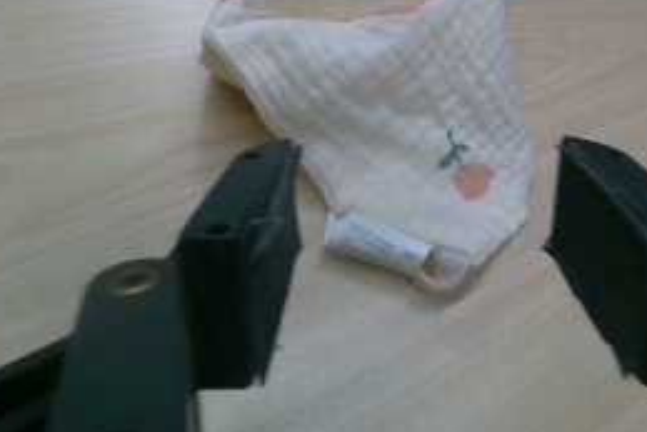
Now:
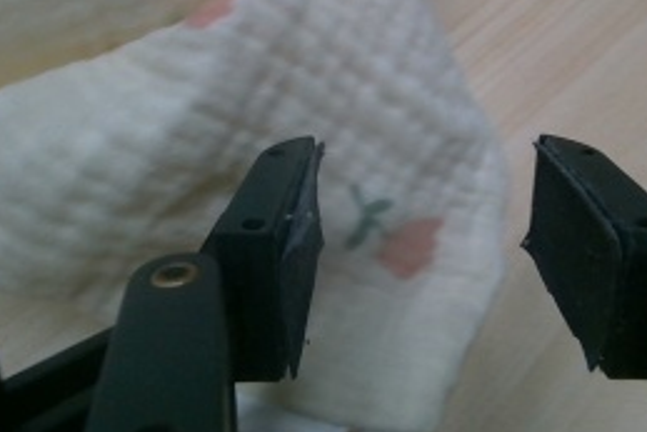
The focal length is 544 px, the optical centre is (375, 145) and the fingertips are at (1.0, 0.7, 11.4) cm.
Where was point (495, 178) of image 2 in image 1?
[529, 161]
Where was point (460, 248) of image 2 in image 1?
[503, 191]
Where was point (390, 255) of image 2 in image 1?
[461, 181]
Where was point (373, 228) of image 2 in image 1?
[455, 159]
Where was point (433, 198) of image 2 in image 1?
[491, 157]
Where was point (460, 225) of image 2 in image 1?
[505, 180]
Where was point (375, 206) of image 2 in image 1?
[459, 146]
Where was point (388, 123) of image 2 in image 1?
[477, 99]
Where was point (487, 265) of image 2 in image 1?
[518, 206]
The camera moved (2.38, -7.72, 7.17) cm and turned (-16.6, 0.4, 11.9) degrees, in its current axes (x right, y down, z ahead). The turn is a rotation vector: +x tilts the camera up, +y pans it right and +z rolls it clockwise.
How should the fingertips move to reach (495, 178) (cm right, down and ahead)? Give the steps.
Same point in image 1: (529, 161)
Lens distortion: small
Corrected for the turn = (529, 161) rotated by (16.6, -0.4, -11.9) degrees = (515, -32)
Parallax in y = -32 - 178 = -210 px
Pixels from centre = -32 - 145 = -177 px
Depth = (focal length * move down - pixels from centre * move ahead) / parallax = (544 * (-7.72) - (-177) * 7.17) / (-210) = (-4199.68 - (-1269.09)) / (-210) = -2930.59 / (-210) = 14.0 cm
Right of the camera = (x - centre x) * depth / focal length = (495 - 375) * 14.0 / 544 = 3.1 cm
Down from the camera = (y - centre y) * depth / focal length = (178 - 145) * 14.0 / 544 = 0.8 cm
Offset = (right, down, depth) - fingertips = (3.1, 0.8, 14.0) - (1.0, 0.7, 11.4) = (2.1, 0.1, 2.6) cm
Would closing now pinch that exact spot? no
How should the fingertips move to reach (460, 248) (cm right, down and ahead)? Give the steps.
Same point in image 1: (503, 191)
Lens distortion: small
Corrected for the turn = (503, 191) rotated by (16.6, -0.4, -11.9) degrees = (492, 5)
Parallax in y = 5 - 248 = -243 px
Pixels from centre = 5 - 145 = -140 px
Depth = (focal length * move down - pixels from centre * move ahead) / parallax = (544 * (-7.72) - (-140) * 7.17) / (-243) = (-4199.68 - (-1003.8)) / (-243) = -3195.88 / (-243) = 13.2 cm
Right of the camera = (x - centre x) * depth / focal length = (460 - 375) * 13.2 / 544 = 2.1 cm
Down from the camera = (y - centre y) * depth / focal length = (248 - 145) * 13.2 / 544 = 2.5 cm
Offset = (right, down, depth) - fingertips = (2.1, 2.5, 13.2) - (1.0, 0.7, 11.4) = (1.1, 1.8, 1.8) cm
Would closing now pinch that exact spot? no
